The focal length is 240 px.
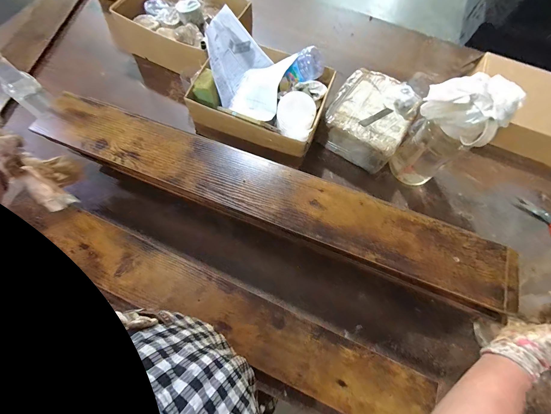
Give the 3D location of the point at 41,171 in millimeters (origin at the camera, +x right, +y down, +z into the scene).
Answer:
(-487, -75, 501)

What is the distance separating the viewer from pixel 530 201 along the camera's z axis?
2.089 feet

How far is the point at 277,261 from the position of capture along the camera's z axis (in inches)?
21.43

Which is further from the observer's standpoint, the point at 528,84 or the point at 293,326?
the point at 528,84

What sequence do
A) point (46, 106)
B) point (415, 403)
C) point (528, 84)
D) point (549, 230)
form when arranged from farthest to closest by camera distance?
point (528, 84), point (549, 230), point (46, 106), point (415, 403)

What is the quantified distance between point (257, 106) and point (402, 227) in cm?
46.1

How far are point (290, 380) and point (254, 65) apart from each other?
2.452 ft

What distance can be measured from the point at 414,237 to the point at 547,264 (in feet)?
1.47

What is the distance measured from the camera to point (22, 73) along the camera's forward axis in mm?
537

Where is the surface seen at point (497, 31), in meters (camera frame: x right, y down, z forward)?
(1.544, -1.222, 1.673)

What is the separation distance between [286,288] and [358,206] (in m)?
0.24

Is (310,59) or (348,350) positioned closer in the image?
(348,350)

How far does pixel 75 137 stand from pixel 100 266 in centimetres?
27.8

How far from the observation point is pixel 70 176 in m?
0.53

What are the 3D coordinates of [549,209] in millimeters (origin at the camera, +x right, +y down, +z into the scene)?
(718, 6, 629)

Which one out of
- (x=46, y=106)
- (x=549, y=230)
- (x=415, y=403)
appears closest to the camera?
(x=415, y=403)

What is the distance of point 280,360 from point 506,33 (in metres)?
2.51

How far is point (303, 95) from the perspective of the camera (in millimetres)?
506

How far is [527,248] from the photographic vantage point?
0.60 m

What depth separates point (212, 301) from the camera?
498mm

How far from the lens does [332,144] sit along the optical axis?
64.6 centimetres

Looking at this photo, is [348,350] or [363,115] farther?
[363,115]

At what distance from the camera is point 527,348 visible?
0.33 m
